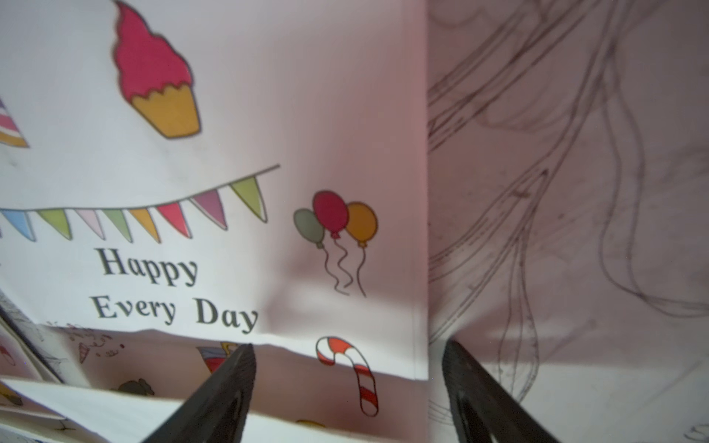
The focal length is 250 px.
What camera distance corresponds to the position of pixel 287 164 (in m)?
0.07

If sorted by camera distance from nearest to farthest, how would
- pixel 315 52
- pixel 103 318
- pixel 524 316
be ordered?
pixel 315 52 < pixel 524 316 < pixel 103 318

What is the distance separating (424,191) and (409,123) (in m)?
0.02

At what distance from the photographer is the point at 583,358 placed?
8.6cm

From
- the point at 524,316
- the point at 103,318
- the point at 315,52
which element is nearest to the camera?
the point at 315,52

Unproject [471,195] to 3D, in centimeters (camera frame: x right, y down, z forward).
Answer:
(3.5, -0.6, 7.1)

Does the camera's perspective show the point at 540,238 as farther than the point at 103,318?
No

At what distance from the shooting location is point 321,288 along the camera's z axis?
90 mm

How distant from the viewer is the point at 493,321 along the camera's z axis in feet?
0.28

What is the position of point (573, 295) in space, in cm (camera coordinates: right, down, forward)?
(7.0, 2.3, 7.7)

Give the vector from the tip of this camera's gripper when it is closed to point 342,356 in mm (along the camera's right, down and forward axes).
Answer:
(-3, 2, 6)

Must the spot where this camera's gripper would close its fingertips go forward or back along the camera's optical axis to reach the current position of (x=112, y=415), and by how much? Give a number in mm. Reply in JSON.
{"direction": "forward", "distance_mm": 51}

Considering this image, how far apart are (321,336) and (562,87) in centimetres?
10.3

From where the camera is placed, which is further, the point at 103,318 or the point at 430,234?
the point at 103,318

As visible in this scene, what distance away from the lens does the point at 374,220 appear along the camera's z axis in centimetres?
7.6

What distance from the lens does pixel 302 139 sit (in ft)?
0.23

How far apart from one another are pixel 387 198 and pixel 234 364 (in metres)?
0.07

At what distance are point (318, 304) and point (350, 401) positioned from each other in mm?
53

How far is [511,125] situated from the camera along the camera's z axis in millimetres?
62

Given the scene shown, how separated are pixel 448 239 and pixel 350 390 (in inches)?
3.06

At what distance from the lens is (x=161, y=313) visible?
0.356 ft

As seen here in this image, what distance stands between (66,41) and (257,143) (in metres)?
0.06

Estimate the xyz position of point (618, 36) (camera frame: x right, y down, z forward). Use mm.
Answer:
(56, -35, 52)

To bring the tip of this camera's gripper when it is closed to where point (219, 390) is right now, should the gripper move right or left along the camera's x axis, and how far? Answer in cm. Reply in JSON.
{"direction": "left", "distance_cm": 3.8}

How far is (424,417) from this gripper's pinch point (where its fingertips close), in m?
0.05

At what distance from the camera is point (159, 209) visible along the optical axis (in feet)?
0.28
